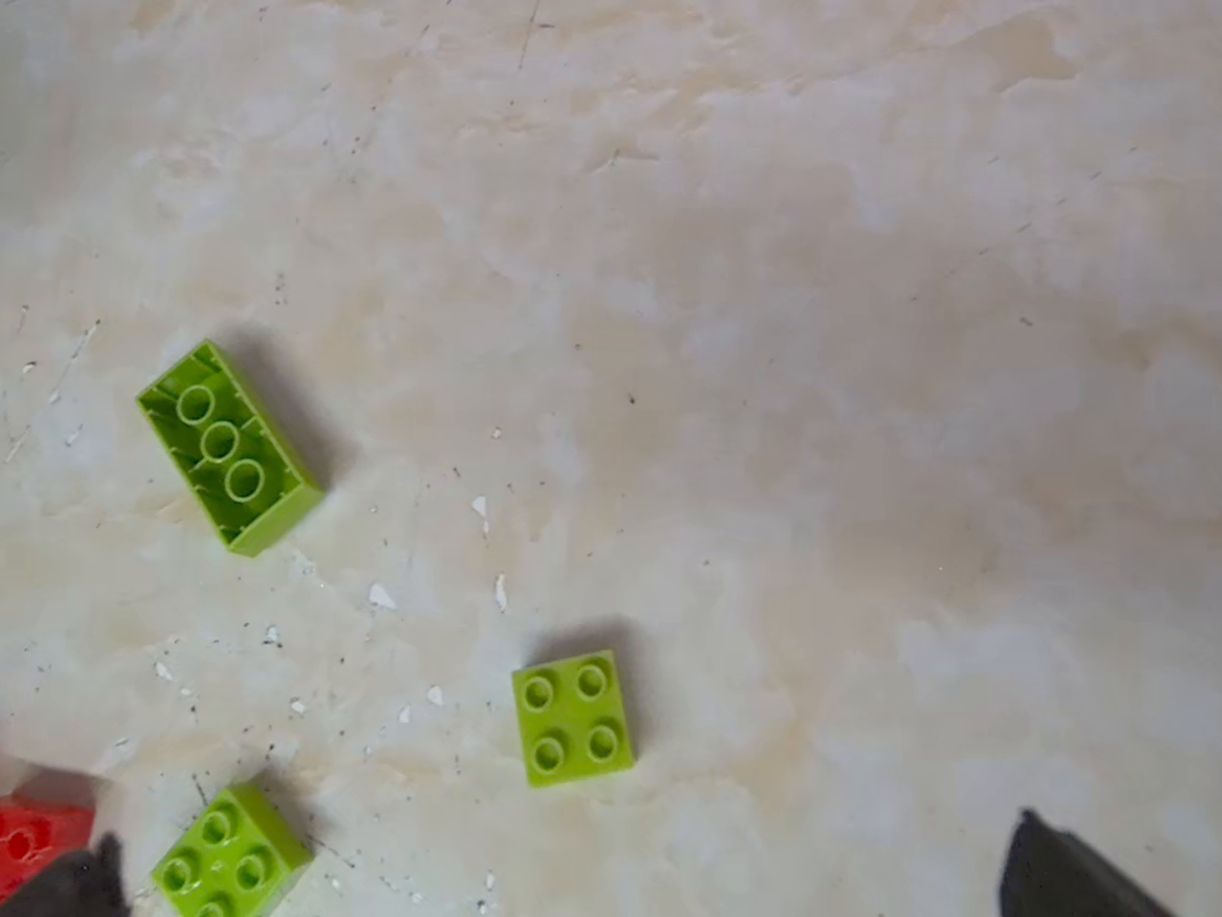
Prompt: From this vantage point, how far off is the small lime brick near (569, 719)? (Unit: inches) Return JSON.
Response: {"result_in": 10.8}

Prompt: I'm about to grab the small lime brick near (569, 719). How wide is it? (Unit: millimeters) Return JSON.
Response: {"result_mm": 32}

